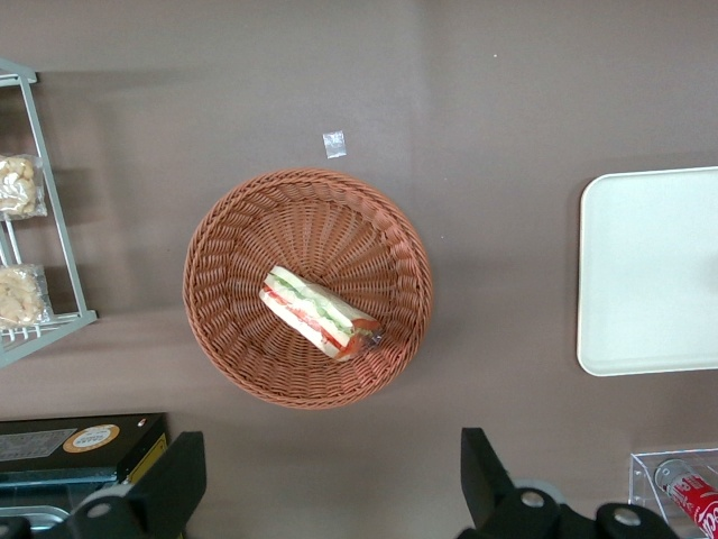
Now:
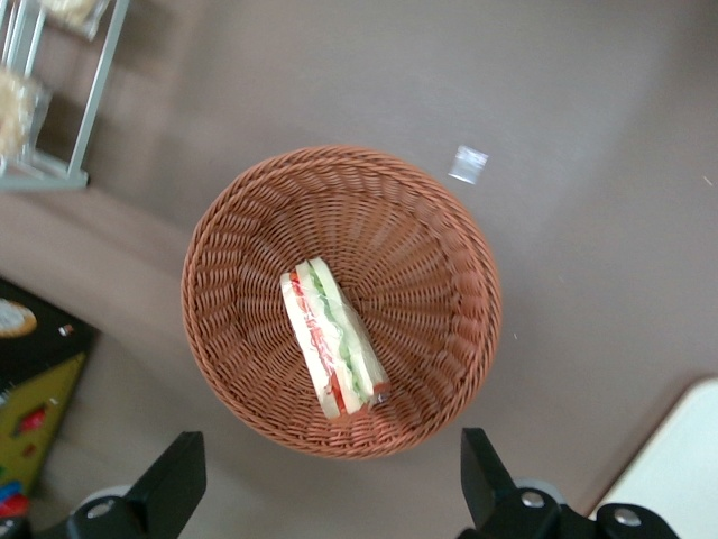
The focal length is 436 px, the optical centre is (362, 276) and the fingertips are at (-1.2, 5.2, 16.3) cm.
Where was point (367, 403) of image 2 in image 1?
[353, 334]
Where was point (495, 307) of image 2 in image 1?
[405, 224]
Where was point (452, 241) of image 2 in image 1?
[353, 200]
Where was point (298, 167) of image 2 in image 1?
[223, 215]
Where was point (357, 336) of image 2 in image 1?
[325, 298]
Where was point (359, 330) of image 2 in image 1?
[327, 295]
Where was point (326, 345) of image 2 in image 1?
[308, 315]
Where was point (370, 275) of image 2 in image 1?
[317, 256]
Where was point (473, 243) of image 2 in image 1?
[363, 191]
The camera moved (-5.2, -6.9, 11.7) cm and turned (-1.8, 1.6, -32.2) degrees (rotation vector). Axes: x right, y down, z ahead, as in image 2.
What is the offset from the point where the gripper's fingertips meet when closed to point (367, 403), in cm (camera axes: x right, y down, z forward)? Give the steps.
Same point in image 1: (353, 334)
Lens distortion: small
Corrected for the turn = (353, 334) rotated by (1.8, -1.6, 32.2) degrees = (316, 304)
Parallax in y = 304 − 403 = -99 px
Pixels from centre = 304 − 276 = 28 px
Depth = (focal length × move down − pixels from centre × move ahead) ÷ parallax = (436 × (-6.9) − 28 × 11.7) ÷ (-99) = (-3008.4 − 327.6) ÷ (-99) = -3336 ÷ (-99) = 33.7 cm
Right of the camera = (x − centre x) × depth ÷ focal length = (367 − 362) × 33.7 ÷ 436 = 0.4 cm
Down from the camera = (y − centre y) × depth ÷ focal length = (403 − 276) × 33.7 ÷ 436 = 9.8 cm
From the fingertips = (right, down, depth) − fingertips = (0.4, 9.8, 33.7) − (-1.2, 5.2, 16.3) = (1.6, 4.6, 17.4) cm
Between the fingers? no
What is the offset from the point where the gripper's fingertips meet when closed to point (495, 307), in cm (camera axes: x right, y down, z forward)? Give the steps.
Same point in image 1: (405, 224)
Lens distortion: small
Corrected for the turn = (405, 224) rotated by (1.8, -1.6, 32.2) degrees = (418, 239)
Parallax in x = 418 − 495 = -77 px
Pixels from centre = 418 − 362 = 56 px
Depth = (focal length × move right − pixels from centre × move ahead) ÷ parallax = (436 × (-5.2) − 56 × 11.7) ÷ (-77) = (-2267.2 − 655.2) ÷ (-77) = -2922.4 ÷ (-77) = 38.0 cm
Right of the camera = (x − centre x) × depth ÷ focal length = (495 − 362) × 38.0 ÷ 436 = 11.6 cm
Down from the camera = (y − centre y) × depth ÷ focal length = (307 − 276) × 38.0 ÷ 436 = 2.7 cm
From the fingertips = (right, down, depth) − fingertips = (11.6, 2.7, 38.0) − (-1.2, 5.2, 16.3) = (12.8, -2.5, 21.7) cm
Between the fingers? no
